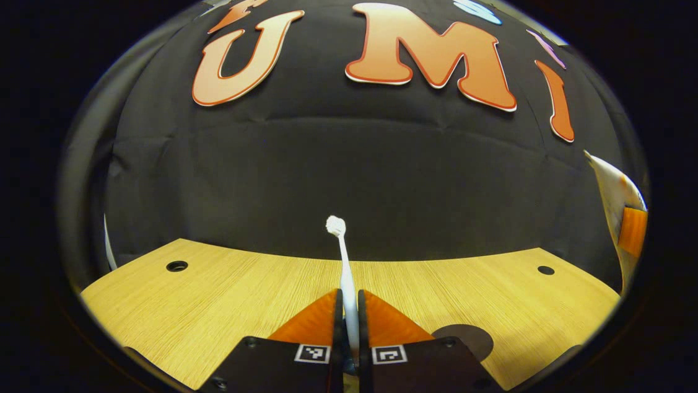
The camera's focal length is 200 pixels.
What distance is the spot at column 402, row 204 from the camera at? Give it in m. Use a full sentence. In this image, the depth of the spot at column 402, row 204 is roughly 0.386 metres.
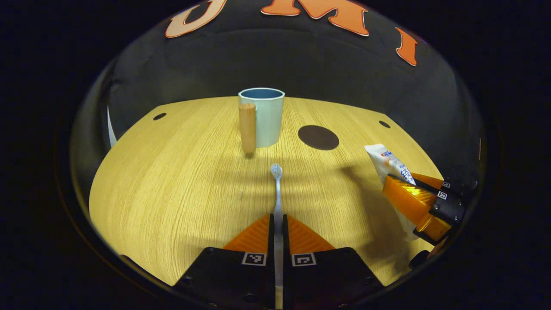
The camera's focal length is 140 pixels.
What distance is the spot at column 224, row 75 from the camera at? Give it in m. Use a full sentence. In this image, the depth of the spot at column 224, row 75 is roughly 0.375 metres.
